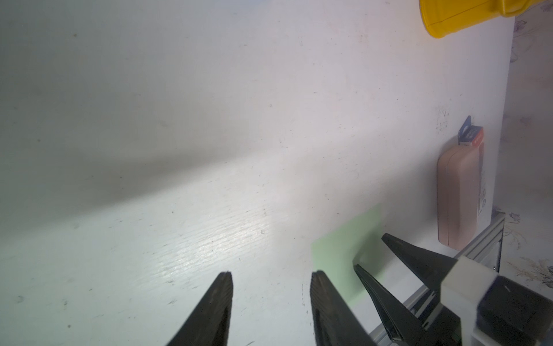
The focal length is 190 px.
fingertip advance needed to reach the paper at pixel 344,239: 11.1 centimeters
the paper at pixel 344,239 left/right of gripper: right
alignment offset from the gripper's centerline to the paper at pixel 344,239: right by 8.6 centimeters, then down by 8.8 centimeters
